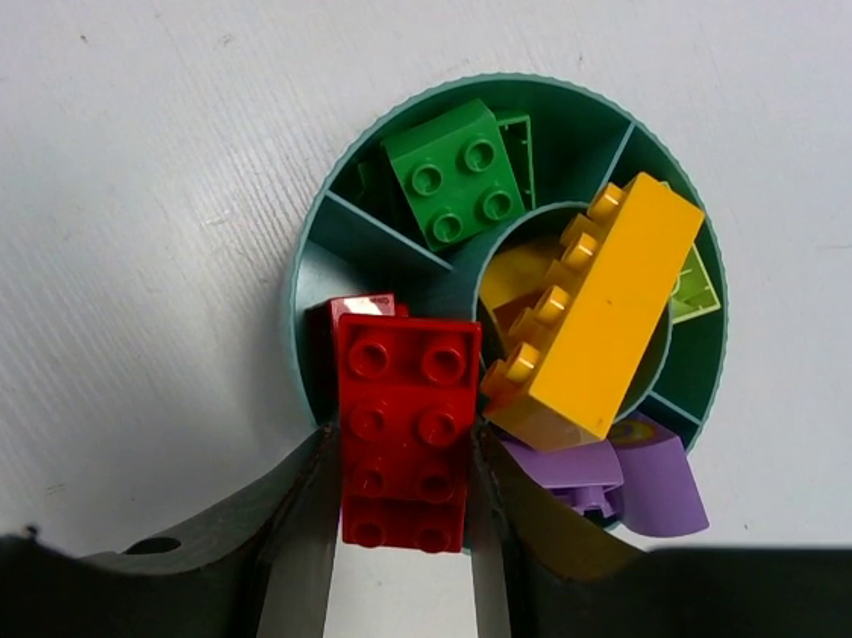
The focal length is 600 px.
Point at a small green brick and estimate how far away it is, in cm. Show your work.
Position in the image: (452, 167)
Opposite edges: (407, 196), (507, 153)
Size in pixels = √((507 − 407)² + (196 − 153)²) = 109 px
True size ≈ 3.1 cm
Depth = focal length × true size ÷ size in pixels = 600 × 3.1 ÷ 109 = 17.1 cm
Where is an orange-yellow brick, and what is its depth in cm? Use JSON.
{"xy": [557, 393], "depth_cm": 12.2}
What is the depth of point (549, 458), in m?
0.156
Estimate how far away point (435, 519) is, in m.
0.150
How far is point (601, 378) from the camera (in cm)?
12.6
